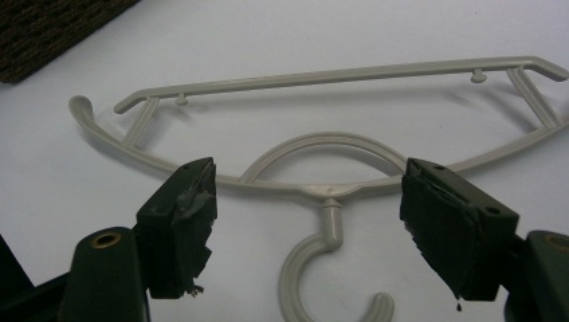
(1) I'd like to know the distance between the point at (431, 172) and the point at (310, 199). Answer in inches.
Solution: Approximately 4.5 inches.
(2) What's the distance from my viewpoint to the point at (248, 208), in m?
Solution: Approximately 0.203 metres.
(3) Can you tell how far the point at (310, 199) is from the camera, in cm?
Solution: Approximately 19.7 centimetres.
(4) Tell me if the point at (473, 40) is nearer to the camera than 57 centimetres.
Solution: Yes.
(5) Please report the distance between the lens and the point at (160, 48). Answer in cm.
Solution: Approximately 30.4 centimetres.
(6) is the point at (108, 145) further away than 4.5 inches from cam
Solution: Yes.
